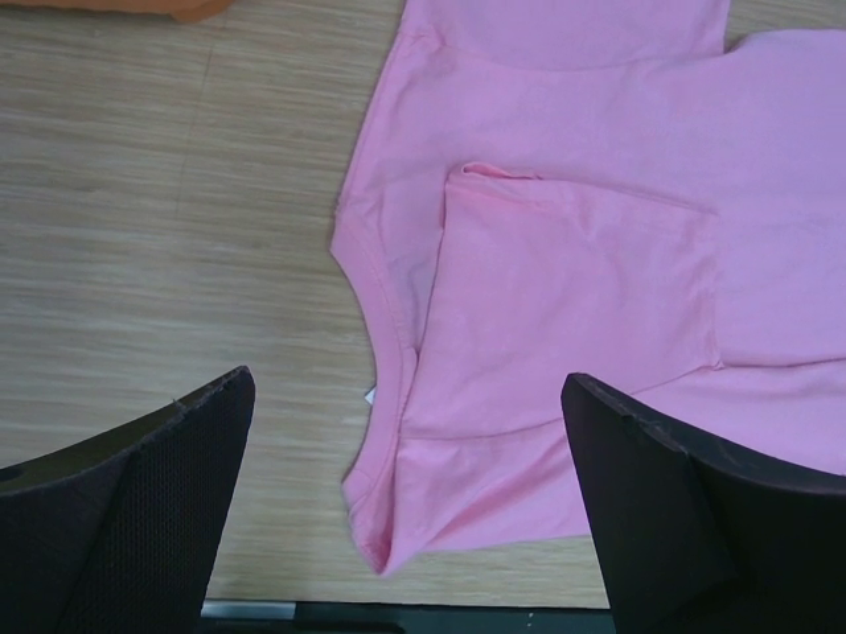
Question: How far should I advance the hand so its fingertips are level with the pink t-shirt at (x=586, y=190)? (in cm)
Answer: 19.1 centimeters.

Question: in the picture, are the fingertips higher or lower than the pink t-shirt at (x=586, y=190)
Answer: Lower.

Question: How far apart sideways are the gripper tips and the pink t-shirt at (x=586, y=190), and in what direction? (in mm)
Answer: Right: 108 millimeters.

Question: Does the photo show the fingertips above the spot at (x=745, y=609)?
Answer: Yes.

